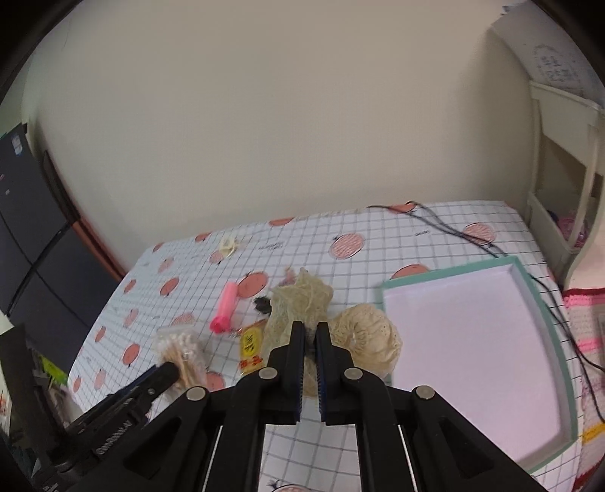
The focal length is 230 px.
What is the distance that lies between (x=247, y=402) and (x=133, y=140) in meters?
0.906

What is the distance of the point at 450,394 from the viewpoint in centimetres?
19.6

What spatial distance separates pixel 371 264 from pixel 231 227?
1.462 feet

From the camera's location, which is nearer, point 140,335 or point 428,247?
point 428,247

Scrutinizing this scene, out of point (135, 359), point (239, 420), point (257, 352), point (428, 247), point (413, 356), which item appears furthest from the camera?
point (135, 359)

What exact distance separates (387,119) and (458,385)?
477 mm

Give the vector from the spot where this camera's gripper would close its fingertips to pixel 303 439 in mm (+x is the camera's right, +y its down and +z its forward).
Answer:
(-5, 166, 90)

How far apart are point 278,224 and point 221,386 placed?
39.9cm

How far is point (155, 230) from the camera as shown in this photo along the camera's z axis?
2.879 feet

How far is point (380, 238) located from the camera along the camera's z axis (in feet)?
1.380

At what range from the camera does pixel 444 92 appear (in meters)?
0.300

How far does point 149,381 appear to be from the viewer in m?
0.130

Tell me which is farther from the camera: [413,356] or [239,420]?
[413,356]

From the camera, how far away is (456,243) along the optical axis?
0.346 metres

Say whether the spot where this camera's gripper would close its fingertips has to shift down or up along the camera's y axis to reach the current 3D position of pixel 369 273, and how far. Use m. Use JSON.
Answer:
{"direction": "up", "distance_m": 0.026}

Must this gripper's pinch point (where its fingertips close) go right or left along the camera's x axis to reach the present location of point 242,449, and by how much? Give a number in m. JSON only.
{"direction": "left", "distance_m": 0.017}

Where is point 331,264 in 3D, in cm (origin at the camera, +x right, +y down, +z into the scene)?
(4.4, -0.5, 41.6)

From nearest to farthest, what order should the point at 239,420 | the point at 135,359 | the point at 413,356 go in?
the point at 239,420
the point at 413,356
the point at 135,359

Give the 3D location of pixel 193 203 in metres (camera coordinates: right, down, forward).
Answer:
(-0.380, -0.214, 0.696)

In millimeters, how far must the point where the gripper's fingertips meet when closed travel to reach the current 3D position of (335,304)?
226

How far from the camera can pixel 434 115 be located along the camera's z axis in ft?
1.135

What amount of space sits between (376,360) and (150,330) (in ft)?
1.730

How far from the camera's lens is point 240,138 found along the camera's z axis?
1.636 ft

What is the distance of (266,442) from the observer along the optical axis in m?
0.226

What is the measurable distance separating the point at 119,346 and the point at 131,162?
655 mm

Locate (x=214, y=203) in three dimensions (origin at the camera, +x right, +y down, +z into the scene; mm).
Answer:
(-288, -200, 672)

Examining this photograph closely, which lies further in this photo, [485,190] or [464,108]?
[485,190]
